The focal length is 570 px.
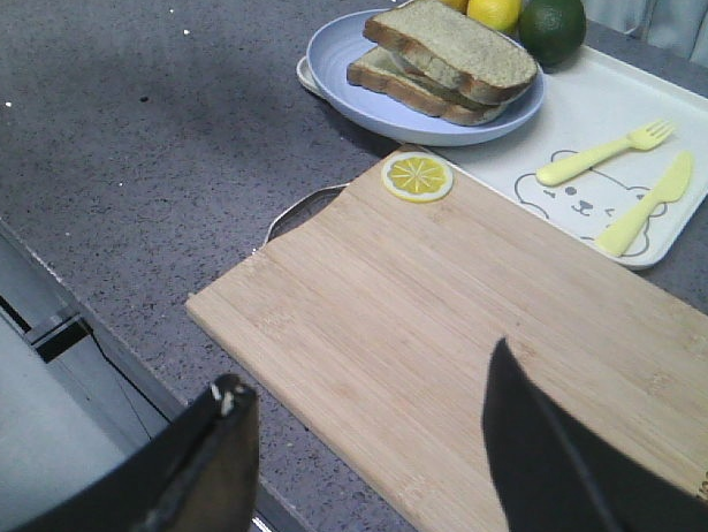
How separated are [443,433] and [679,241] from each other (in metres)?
0.27

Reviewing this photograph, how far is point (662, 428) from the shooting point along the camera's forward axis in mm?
337

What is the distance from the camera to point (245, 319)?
1.216ft

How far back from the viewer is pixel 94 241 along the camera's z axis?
0.43m

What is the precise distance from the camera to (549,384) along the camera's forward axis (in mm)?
352

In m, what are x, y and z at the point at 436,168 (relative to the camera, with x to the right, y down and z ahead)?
(0.068, -0.080, 0.466)

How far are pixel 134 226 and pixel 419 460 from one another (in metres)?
0.27

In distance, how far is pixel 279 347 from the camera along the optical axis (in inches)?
14.14

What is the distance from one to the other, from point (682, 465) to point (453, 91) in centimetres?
34.0

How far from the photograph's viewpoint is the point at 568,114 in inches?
21.75

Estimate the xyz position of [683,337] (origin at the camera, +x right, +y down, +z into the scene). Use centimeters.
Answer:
(21.8, 4.7, 37.9)

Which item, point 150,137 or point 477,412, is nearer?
point 477,412

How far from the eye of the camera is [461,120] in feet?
1.65

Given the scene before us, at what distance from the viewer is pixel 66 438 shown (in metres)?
1.18

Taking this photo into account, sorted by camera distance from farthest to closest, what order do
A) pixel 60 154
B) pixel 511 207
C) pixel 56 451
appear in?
pixel 56 451 > pixel 60 154 > pixel 511 207

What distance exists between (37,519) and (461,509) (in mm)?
272

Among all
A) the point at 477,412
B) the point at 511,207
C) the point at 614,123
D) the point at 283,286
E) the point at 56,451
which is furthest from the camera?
the point at 56,451

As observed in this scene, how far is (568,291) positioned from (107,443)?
1069 mm

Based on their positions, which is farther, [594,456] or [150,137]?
[150,137]

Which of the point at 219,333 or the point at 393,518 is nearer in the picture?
the point at 393,518

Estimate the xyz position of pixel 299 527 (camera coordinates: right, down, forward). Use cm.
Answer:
(-3.0, 14.3, 31.5)

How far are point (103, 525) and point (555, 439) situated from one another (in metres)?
0.06

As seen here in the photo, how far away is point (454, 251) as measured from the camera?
16.39 inches
